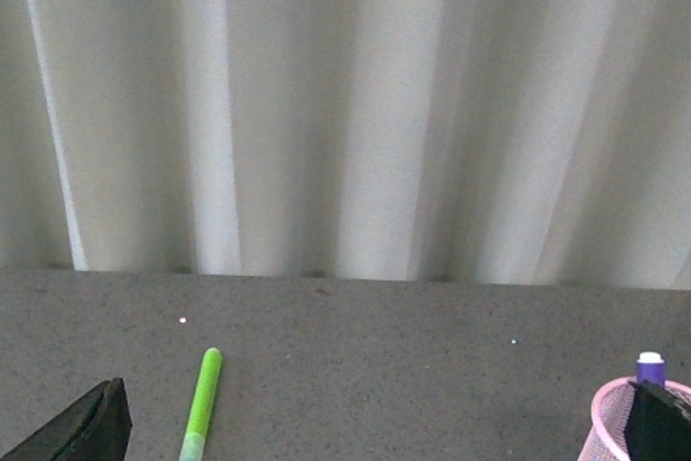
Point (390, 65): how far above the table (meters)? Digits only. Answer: 0.223
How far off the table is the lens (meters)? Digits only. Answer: 0.346
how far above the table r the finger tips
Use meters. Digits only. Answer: 0.275
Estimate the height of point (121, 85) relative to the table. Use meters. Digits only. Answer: 0.191
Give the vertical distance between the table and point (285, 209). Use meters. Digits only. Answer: 0.073
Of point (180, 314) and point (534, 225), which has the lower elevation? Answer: point (180, 314)
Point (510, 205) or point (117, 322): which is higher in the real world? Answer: point (510, 205)
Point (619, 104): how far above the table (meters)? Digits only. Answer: 0.189
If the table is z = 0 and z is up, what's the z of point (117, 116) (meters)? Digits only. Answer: 0.162
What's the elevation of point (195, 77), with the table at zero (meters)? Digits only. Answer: 0.202
